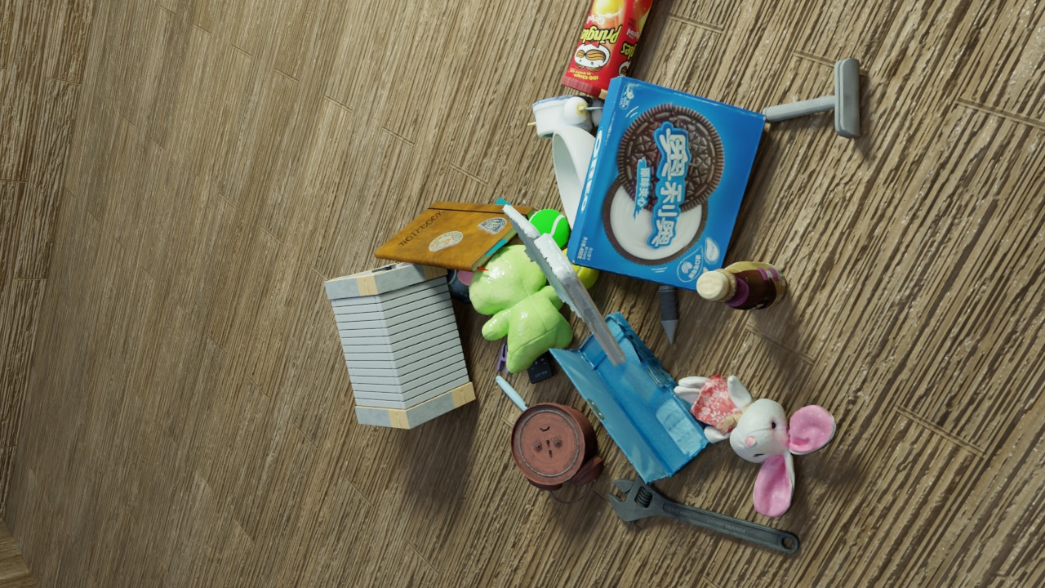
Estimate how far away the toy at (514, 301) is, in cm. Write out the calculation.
Endpoints: (500, 249), (565, 347)
Real size ≈ 17.8 cm
Size in pixels = √((565 - 500)² + (347 - 249)²) = 118 px
Focal length ≈ 750 px
Depth = focal length × real size / size in pixels = 750 × 17.8 / 118 = 113.1 cm
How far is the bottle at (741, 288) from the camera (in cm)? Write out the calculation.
Endpoints: (696, 284), (786, 284)
Real size ≈ 10.8 cm
Size in pixels = 786 - 696 = 90 px
Depth = focal length × real size / size in pixels = 750 × 10.8 / 90 = 90.0 cm
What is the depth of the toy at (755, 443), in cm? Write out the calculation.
Endpoints: (684, 377), (781, 515)
Real size ≈ 21.0 cm
Size in pixels = √((781 - 684)² + (515 - 377)²) = 169 px
Depth = focal length × real size / size in pixels = 750 × 21.0 / 169 = 93.2 cm
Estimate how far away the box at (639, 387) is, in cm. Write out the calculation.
Endpoints: (588, 335), (684, 466)
Real size ≈ 22.2 cm
Size in pixels = √((684 - 588)² + (466 - 335)²) = 162 px
Depth = focal length × real size / size in pixels = 750 × 22.2 / 162 = 102.8 cm
